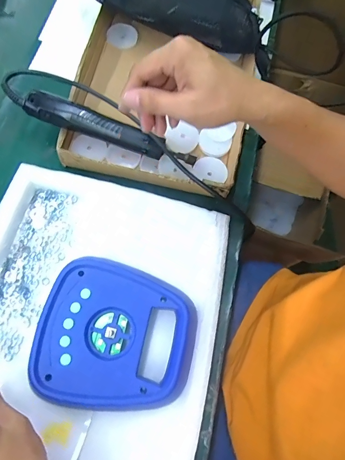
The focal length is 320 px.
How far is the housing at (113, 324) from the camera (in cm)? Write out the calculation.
Opposite edges: (33, 337), (196, 335)
True span across the view ~ 18.3 cm
Span in pixels = sqrt((196 - 33)**2 + (337 - 335)**2) = 163 px
Distance from the camera = focal length * true span / span in pixels = 320 * 18.3 / 163 = 35.9 cm
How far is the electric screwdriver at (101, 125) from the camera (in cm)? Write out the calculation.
Opposite edges: (24, 100), (162, 152)
True span across the view ~ 21.1 cm
Span in pixels = sqrt((162 - 24)**2 + (152 - 100)**2) = 147 px
Distance from the camera = focal length * true span / span in pixels = 320 * 21.1 / 147 = 45.9 cm
